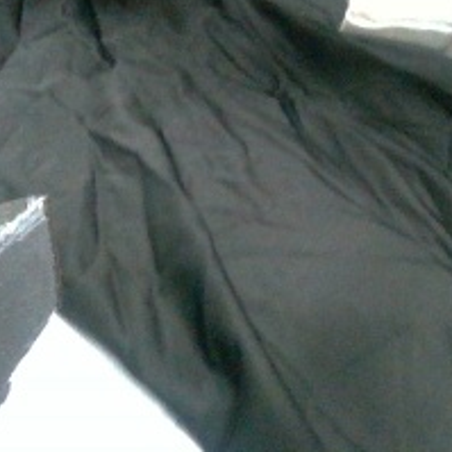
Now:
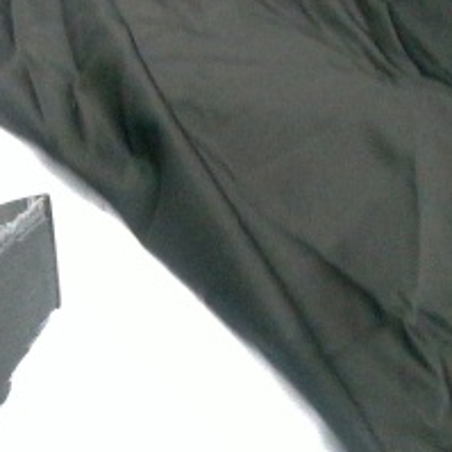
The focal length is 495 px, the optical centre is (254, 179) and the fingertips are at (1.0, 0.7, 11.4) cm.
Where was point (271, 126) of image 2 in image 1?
[348, 330]
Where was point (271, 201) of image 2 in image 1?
[352, 421]
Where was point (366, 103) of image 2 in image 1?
[445, 300]
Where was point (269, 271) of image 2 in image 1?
out of view
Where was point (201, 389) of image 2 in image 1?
out of view
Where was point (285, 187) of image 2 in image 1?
[366, 404]
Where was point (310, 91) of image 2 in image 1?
[386, 288]
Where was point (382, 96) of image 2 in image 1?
out of view
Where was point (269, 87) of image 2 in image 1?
[344, 284]
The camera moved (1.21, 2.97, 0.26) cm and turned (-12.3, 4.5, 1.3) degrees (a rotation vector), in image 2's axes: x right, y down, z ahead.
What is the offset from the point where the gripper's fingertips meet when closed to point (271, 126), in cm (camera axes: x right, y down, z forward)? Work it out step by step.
In image 1: (348, 330)
Lens distortion: small
Without the rotation = (348, 330) rotated by (12.3, -4.5, -1.3) degrees = (307, 217)
Shift in y = 217 - 126 = 91 px
Pixels from centre = 217 - 179 = 38 px
Depth = (focal length · move down - pixels from centre · move ahead) / shift = (495 · 2.97 - 38 · 0.26) / 91 = (1470.15 - 9.88) / 91 = 1460.27 / 91 = 16.0 cm
Right of the camera = (x - centre x) · depth / focal length = (271 - 254) · 16.0 / 495 = 0.5 cm
Down from the camera = (y - centre y) · depth / focal length = (126 - 179) · 16.0 / 495 = -1.7 cm
Offset = (right, down, depth) - fingertips = (0.5, -1.7, 16.0) - (1.0, 0.7, 11.4) = (-0.5, -2.4, 4.6) cm
Between the fingers? no
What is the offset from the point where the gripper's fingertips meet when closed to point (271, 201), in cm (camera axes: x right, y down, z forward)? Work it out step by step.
In image 1: (352, 421)
Lens distortion: small
Without the rotation = (352, 421) rotated by (12.3, -4.5, -1.3) degrees = (310, 296)
Shift in y = 296 - 201 = 95 px
Pixels from centre = 296 - 179 = 117 px
Depth = (focal length · move down - pixels from centre · move ahead) / shift = (495 · 2.97 - 117 · 0.26) / 95 = (1470.15 - 30.42) / 95 = 1439.73 / 95 = 15.2 cm
Right of the camera = (x - centre x) · depth / focal length = (271 - 254) · 15.2 / 495 = 0.5 cm
Down from the camera = (y - centre y) · depth / focal length = (201 - 179) · 15.2 / 495 = 0.7 cm
Offset = (right, down, depth) - fingertips = (0.5, 0.7, 15.2) - (1.0, 0.7, 11.4) = (-0.5, 0.0, 3.8) cm
Between the fingers? no
